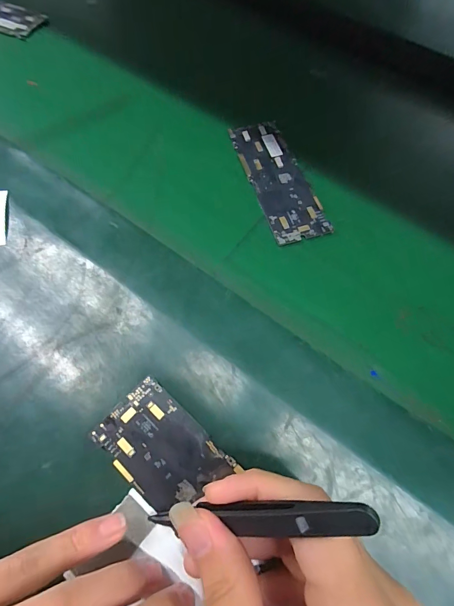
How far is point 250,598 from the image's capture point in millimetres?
121

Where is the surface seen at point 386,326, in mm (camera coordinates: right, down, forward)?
(107, 16, 225)

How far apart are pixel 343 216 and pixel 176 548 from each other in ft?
0.782

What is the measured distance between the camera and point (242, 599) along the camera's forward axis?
12.1 cm

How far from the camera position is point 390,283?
0.785 feet

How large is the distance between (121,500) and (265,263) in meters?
0.167

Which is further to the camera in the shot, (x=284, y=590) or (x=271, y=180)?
(x=271, y=180)

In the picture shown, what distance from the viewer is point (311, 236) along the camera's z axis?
249 millimetres

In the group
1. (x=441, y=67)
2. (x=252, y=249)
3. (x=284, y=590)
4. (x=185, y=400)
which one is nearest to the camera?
(x=284, y=590)

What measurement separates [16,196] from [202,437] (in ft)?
0.723

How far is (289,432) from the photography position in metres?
0.187

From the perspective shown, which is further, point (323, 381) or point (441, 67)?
point (441, 67)

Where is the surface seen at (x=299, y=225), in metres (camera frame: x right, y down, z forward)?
(0.054, -0.058, 0.251)

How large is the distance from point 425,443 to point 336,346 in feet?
0.229

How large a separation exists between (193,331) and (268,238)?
92 millimetres

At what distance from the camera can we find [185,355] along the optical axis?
203 millimetres

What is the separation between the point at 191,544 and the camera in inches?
5.27

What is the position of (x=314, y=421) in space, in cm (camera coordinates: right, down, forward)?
(5.0, 6.7, 19.0)

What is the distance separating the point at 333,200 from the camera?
26.5 centimetres

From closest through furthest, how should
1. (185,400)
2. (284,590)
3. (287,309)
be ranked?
(284,590)
(185,400)
(287,309)

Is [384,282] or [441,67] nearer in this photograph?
[384,282]

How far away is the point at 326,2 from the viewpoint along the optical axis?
59.1 cm

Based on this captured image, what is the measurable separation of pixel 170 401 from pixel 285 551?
0.297ft
